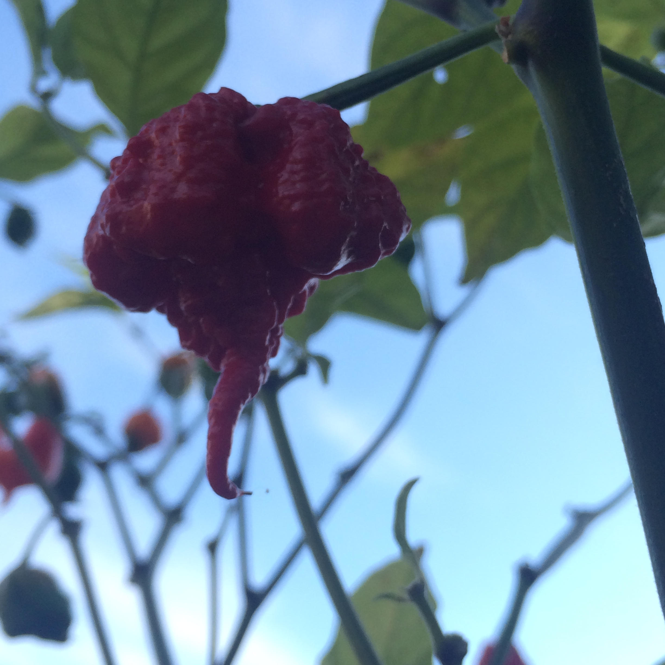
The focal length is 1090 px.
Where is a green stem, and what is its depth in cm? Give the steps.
Position in the image: (405, 68)
Edge pixels: (309, 100), (495, 31)
Apparent span = sqrt((495 - 309)^2 + (100 - 31)^2) = 198 px
True span: about 2.8 cm
Distance from the camera = focal length * true span / apparent span = 1090 * 2.8 / 198 = 15.4 cm
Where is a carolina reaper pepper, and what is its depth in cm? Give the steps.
Position in the image: (237, 231)
Edge pixels: (210, 483), (303, 101)
Apparent span = sqrt((303 - 210)^2 + (483 - 101)^2) = 393 px
True span: about 6.0 cm
Distance from the camera = focal length * true span / apparent span = 1090 * 6.0 / 393 = 16.6 cm
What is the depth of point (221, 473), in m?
0.154
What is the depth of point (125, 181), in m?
0.164
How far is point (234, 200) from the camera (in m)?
0.162
